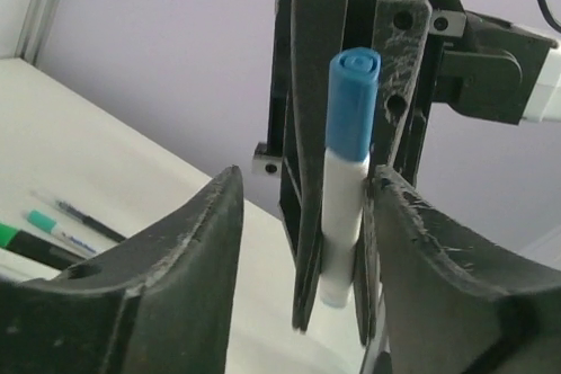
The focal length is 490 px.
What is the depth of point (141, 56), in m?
0.81
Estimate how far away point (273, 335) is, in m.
0.52
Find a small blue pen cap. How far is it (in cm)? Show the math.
Position in the image: (355, 63)
Opposite edges: (327, 100), (374, 106)
Apparent size = √((374 − 327)² + (106 − 100)²) = 47 px
Real size ≈ 1.2 cm
Depth = focal length × real size / apparent size = 490 × 1.2 / 47 = 12.5 cm
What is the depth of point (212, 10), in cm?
76.6
